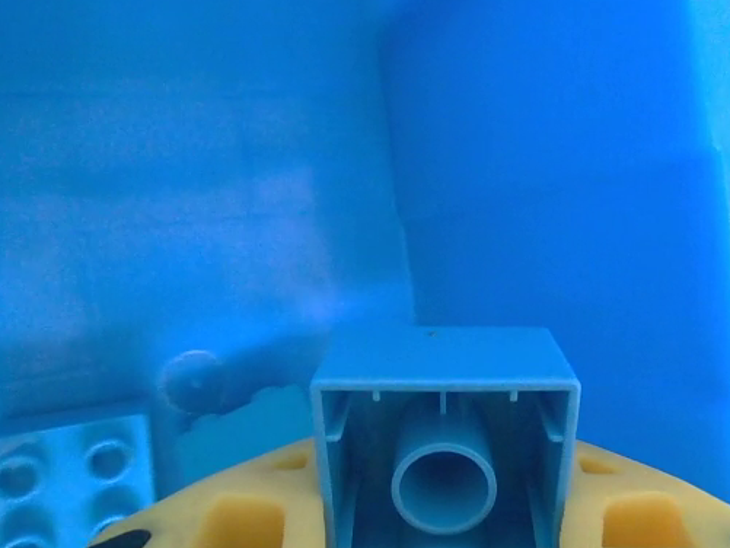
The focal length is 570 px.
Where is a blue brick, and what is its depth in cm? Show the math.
Position in the image: (446, 426)
Edges: (319, 467), (570, 467)
Span in pixels = 570 - 319 = 251 px
Actual span ≈ 3.0 cm
Depth = focal length * actual span / span in pixels = 570 * 3.0 / 251 = 6.8 cm
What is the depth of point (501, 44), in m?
0.120
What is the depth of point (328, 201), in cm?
16.2
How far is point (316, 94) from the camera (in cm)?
16.1
